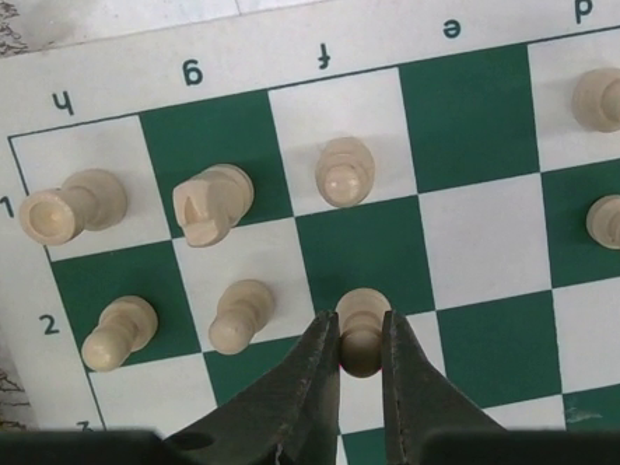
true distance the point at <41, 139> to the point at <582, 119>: 15.4 cm
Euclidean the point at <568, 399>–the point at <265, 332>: 10.1 cm
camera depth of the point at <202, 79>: 17.6 cm
